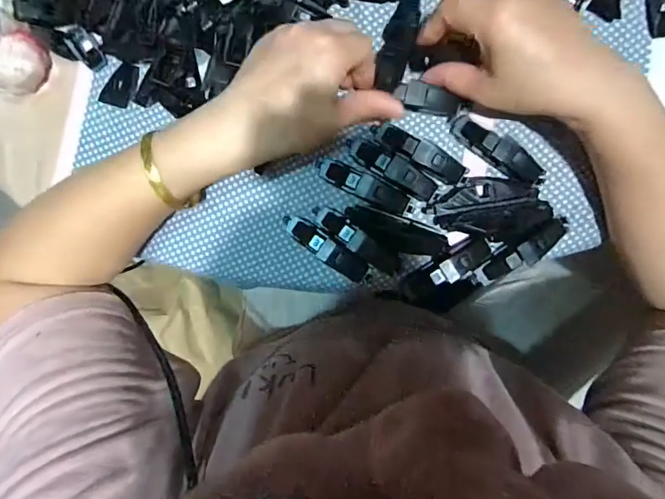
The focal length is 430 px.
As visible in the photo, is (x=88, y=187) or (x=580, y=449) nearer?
(x=580, y=449)

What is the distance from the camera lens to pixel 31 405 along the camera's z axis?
0.24 m

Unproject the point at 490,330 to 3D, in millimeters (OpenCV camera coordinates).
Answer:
(190, 98, 519)

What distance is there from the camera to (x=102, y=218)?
0.955 ft

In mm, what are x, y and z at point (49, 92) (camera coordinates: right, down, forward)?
(-233, -129, 351)

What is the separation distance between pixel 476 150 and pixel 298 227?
149mm

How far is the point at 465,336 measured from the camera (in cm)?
53.4

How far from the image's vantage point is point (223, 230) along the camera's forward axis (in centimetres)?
35.0

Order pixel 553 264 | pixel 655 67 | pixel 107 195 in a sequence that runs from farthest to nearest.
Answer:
pixel 553 264 → pixel 655 67 → pixel 107 195

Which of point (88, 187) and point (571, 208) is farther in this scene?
point (571, 208)

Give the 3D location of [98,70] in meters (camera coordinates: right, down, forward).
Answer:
(-0.192, -0.147, 0.350)

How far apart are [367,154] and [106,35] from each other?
0.23 metres

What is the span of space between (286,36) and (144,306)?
836mm

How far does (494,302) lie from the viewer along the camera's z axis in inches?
20.60

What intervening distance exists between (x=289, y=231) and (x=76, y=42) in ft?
0.76

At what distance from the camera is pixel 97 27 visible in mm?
344

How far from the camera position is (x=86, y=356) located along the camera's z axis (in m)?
0.27

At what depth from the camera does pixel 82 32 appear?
346mm

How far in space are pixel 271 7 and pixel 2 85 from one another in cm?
23.0

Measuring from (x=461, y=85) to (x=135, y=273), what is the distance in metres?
0.84

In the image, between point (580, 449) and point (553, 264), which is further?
point (553, 264)

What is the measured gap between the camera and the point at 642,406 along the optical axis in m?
0.28

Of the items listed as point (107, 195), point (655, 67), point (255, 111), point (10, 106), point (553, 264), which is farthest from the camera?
point (553, 264)
